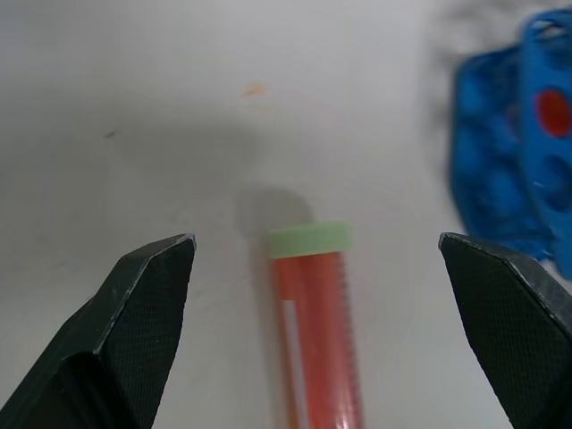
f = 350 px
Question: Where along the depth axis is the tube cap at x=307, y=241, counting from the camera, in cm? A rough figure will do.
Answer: 15 cm

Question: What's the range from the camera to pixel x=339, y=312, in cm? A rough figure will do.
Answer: 15 cm

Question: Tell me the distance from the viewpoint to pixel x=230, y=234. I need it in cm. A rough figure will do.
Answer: 16 cm

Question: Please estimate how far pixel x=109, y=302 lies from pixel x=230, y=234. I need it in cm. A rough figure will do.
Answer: 9 cm

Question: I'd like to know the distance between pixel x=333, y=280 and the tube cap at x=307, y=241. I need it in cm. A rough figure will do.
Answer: 2 cm

